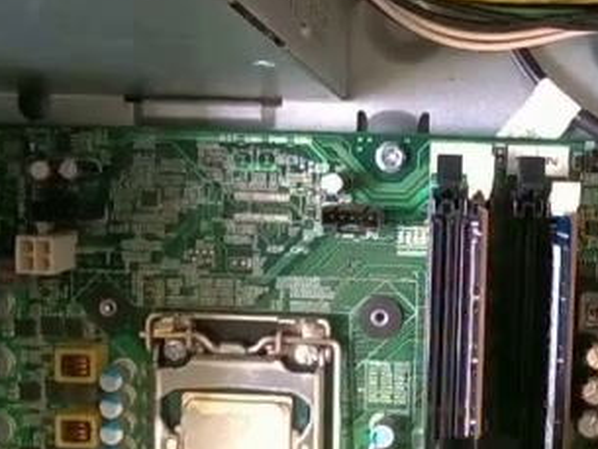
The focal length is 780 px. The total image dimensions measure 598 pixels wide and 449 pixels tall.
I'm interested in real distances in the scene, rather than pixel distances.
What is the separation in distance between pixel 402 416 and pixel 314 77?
3.94 inches

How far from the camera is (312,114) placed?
0.716ft

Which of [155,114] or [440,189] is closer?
[440,189]

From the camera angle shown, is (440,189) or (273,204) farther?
(273,204)

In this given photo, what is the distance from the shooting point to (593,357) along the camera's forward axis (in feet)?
0.623

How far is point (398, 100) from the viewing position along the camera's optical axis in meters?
0.215

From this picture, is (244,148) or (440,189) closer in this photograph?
(440,189)

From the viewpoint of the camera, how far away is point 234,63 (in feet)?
0.484

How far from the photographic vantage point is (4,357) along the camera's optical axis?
22.7 cm

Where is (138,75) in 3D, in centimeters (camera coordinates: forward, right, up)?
(17.6, -3.4, 3.3)

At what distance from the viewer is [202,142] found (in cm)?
21.6

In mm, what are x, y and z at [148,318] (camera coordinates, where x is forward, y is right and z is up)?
(220, -40, -26)

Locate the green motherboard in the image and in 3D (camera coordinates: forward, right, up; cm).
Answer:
[281,281], at (21.5, -0.4, -1.5)

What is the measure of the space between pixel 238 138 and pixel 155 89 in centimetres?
2.4

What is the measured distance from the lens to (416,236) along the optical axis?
208mm

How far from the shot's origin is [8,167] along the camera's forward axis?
0.225 metres

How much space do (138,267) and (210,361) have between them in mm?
33

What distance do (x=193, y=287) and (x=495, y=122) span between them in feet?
0.311
